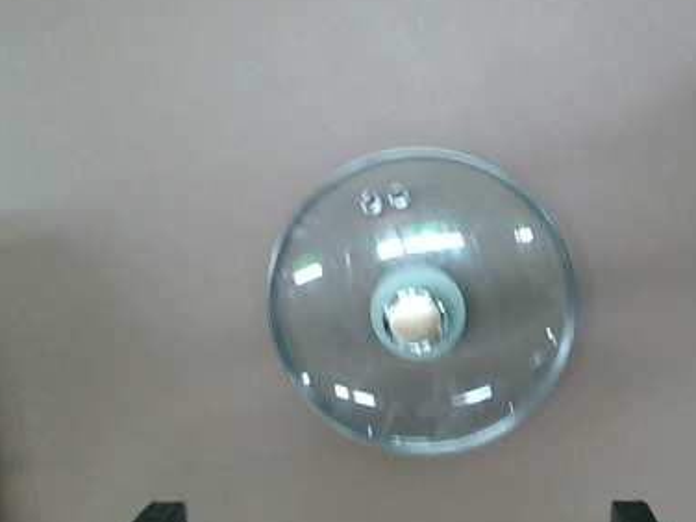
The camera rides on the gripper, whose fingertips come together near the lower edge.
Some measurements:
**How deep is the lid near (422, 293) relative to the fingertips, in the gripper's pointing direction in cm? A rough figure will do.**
35

